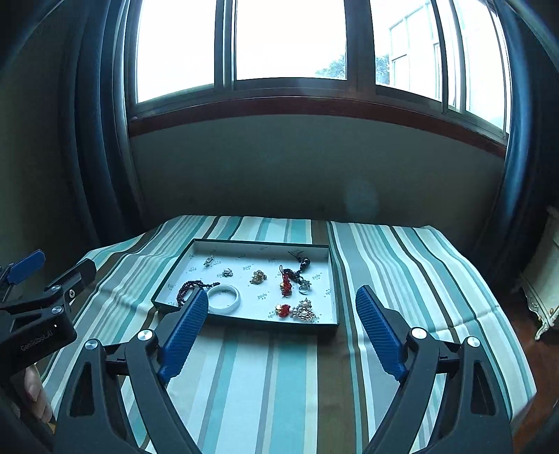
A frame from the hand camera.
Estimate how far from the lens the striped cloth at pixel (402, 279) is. Maybe 412 mm.
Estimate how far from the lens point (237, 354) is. Maybe 288 mm.
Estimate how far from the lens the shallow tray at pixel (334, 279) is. Maybe 386 mm.
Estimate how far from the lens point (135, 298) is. Maybe 367 mm.
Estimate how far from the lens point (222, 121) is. Maybe 736 mm.
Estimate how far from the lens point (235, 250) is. Maybe 499 mm.
